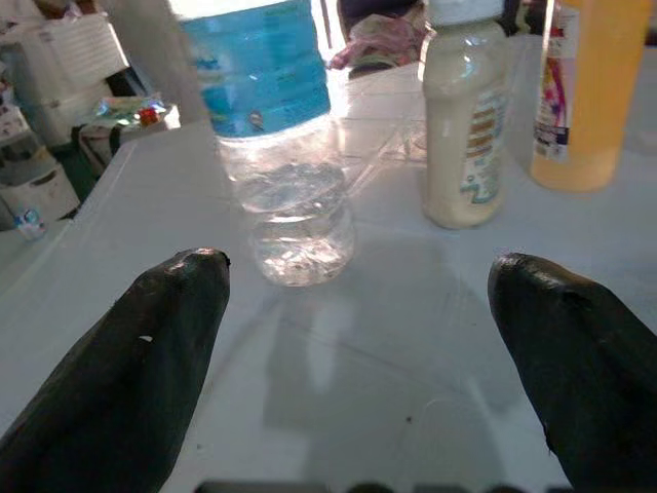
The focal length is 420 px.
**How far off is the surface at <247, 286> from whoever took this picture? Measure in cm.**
26.2 centimeters

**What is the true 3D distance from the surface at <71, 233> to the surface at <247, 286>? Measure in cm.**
24.6 centimeters

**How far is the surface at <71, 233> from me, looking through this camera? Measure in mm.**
403 millimeters

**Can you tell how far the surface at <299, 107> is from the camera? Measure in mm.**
188 millimeters

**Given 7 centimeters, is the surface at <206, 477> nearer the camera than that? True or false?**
False

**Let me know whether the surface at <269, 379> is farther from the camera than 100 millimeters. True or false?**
True

